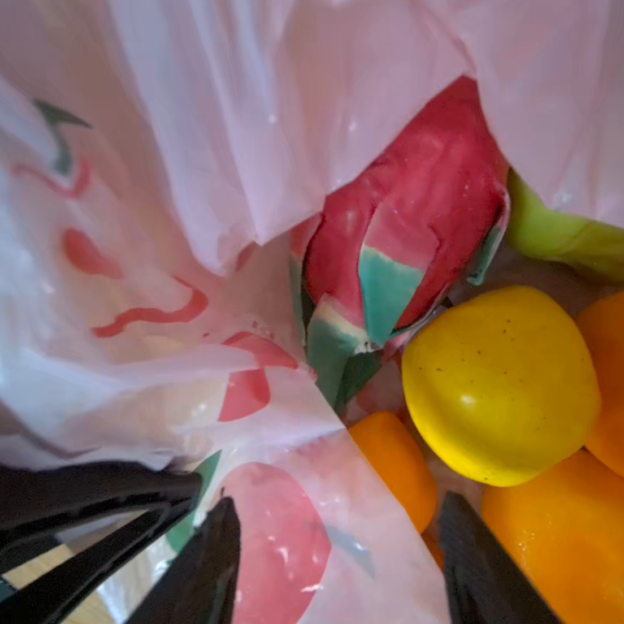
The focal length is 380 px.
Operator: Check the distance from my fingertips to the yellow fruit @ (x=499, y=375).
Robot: Close to 7 centimeters.
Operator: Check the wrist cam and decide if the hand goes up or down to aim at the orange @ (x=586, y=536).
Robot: Needs to go down.
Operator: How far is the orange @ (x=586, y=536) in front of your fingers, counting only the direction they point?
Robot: About 3 centimeters along the axis.
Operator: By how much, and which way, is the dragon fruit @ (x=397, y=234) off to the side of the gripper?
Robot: It comes to 2 centimeters to the right.
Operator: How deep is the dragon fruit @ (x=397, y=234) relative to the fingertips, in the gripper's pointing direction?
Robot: 7 centimeters.
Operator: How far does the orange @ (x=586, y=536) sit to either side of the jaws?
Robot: For the orange @ (x=586, y=536): 9 centimeters to the right.
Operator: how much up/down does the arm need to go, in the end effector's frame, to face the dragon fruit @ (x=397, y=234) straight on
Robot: Estimate: 5 centimeters up.
